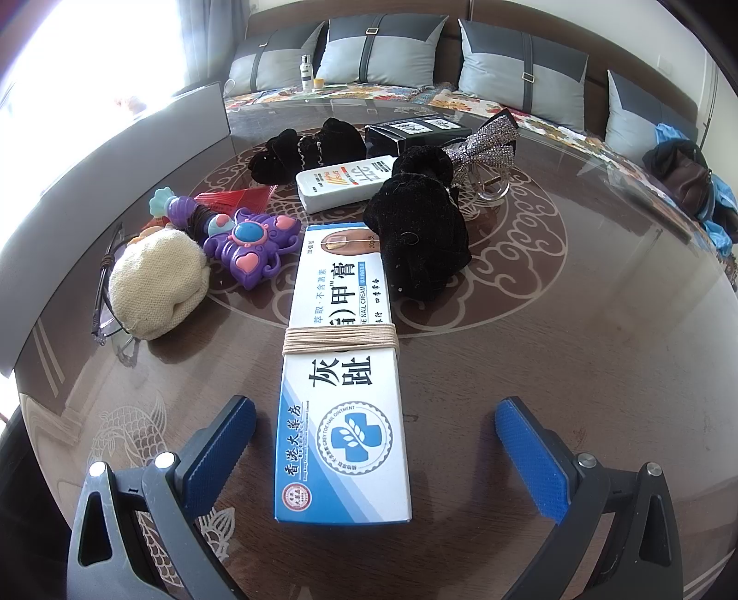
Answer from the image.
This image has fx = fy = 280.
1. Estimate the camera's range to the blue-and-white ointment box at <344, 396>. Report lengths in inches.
The camera is 3.6 in from the blue-and-white ointment box at <344, 396>.
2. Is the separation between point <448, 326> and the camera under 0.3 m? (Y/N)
Y
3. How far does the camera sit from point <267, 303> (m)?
Around 0.147 m.
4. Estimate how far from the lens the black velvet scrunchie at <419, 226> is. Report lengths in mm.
The camera is 124 mm from the black velvet scrunchie at <419, 226>.
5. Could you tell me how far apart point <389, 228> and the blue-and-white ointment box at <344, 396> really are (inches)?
~3.1 in
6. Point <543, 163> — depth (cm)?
About 28.2 cm.
